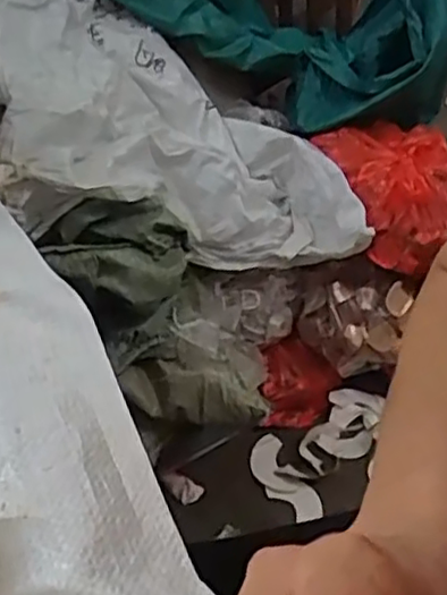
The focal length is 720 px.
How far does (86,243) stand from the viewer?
0.948 meters

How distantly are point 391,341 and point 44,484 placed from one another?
87.9cm

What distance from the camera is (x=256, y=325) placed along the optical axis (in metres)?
1.192

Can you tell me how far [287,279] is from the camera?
3.915 ft

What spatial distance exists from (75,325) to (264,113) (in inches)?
39.45

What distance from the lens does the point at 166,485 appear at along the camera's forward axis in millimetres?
1165

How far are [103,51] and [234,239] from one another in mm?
386

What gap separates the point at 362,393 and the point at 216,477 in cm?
29.2

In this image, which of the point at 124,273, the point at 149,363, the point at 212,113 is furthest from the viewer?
the point at 212,113

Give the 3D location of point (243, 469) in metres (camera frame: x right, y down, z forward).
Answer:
(0.032, 0.277, 1.191)

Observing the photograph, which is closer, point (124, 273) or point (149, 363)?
point (124, 273)

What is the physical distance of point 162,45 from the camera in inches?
49.73

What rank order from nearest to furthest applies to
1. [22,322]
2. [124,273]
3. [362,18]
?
[22,322] → [124,273] → [362,18]

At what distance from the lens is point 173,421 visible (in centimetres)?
104.1

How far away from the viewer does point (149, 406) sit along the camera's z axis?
100.6cm

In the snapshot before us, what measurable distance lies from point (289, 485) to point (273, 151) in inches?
21.70

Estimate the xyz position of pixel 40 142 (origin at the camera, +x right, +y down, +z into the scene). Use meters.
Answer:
(-0.248, -0.210, 0.973)

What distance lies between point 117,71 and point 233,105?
0.277 m

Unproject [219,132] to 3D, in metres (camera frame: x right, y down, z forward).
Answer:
(-0.007, -0.294, 1.268)

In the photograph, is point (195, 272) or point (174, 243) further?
point (195, 272)

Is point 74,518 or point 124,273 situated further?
point 124,273

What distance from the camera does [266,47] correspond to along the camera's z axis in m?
1.406

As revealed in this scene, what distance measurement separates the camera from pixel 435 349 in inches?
13.07
